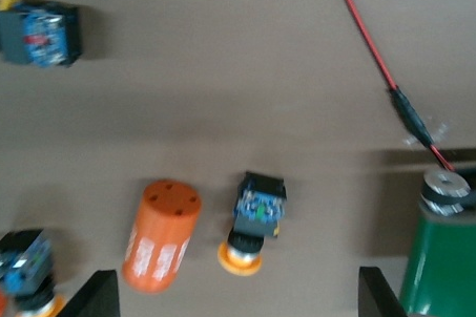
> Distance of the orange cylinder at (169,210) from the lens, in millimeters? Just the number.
300
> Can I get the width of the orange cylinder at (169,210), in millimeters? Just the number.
42
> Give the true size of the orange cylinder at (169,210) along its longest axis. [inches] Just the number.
3.6
